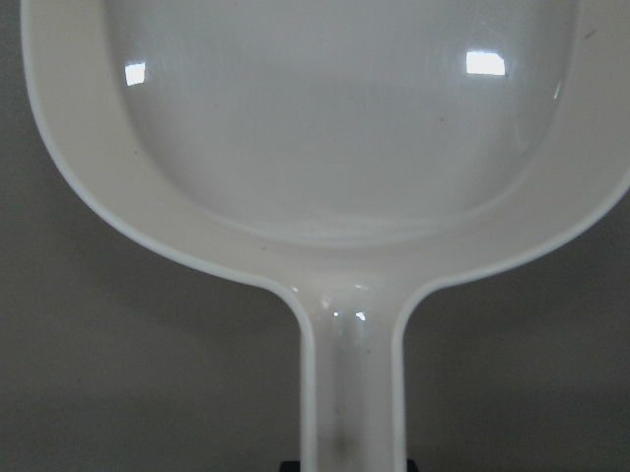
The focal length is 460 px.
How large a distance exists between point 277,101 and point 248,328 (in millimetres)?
103

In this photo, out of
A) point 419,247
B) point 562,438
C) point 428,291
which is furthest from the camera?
point 562,438

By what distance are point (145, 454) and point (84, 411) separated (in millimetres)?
35

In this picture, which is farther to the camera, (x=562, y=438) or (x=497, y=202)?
(x=562, y=438)

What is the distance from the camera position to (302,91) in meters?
0.200

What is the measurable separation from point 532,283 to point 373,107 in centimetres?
11.1

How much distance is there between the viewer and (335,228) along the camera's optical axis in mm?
194

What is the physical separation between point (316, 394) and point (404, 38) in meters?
0.153

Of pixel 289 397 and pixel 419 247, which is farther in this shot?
pixel 289 397

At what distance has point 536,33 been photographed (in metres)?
0.199

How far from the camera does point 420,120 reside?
0.653ft

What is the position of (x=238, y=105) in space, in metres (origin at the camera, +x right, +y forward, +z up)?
(-0.033, 0.200, 0.057)

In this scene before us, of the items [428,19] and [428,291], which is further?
[428,19]

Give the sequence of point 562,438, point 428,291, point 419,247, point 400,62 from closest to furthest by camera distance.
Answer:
point 428,291, point 419,247, point 400,62, point 562,438

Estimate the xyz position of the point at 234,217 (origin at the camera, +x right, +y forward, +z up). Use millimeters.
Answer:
(-34, 195, 8)

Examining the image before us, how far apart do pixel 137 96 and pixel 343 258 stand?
11.2cm

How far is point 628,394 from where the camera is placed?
22.5cm

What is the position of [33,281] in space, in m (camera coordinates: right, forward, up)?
(-0.127, 0.207, -0.021)

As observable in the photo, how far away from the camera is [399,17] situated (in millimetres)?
200

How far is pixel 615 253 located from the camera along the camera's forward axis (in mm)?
217

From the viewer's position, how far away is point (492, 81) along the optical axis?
202mm

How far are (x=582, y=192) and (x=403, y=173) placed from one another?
0.068 meters

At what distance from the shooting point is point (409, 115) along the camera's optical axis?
0.654ft
